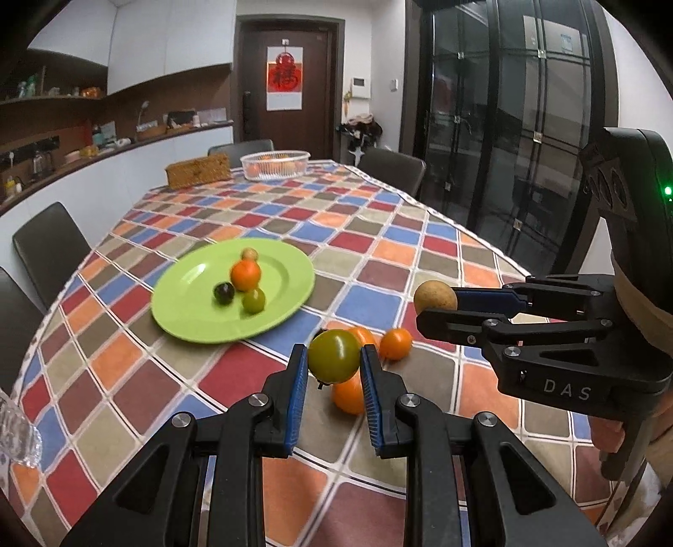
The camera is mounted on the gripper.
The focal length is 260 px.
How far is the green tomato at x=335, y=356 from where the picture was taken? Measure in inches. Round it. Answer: 5 inches
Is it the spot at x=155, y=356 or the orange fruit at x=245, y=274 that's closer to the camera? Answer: the spot at x=155, y=356
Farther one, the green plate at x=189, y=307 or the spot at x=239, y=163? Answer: the spot at x=239, y=163
